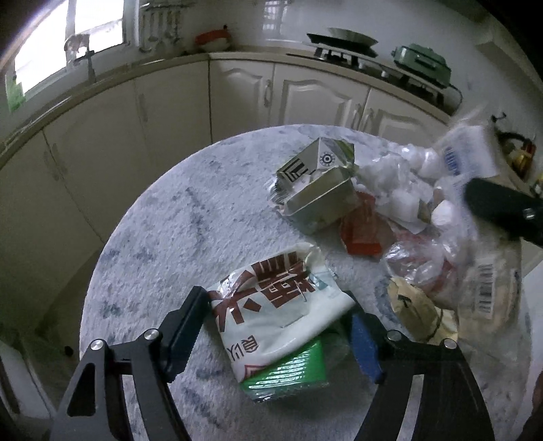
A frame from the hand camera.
Operator: Is distance camera to the spot at <297, 414> smaller than 20 centimetres?
Robot: Yes.
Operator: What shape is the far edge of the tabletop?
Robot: Curved and rounded
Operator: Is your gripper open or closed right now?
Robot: My gripper is closed around a crumpled wrapper.
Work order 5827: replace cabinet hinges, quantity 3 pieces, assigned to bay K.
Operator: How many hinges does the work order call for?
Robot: The work order calls for 3 pieces.
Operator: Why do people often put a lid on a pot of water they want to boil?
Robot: A lid traps heat and steam, so the water boils sooner.
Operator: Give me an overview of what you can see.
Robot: I'm looking at a kitchen with a grey speckled table covered in crumpled wrappers and plastic packaging. Black gripper fingers are at a red, white and green wrapper in front. Behind the table are white cabinets, a counter and a stove with cookware on it.
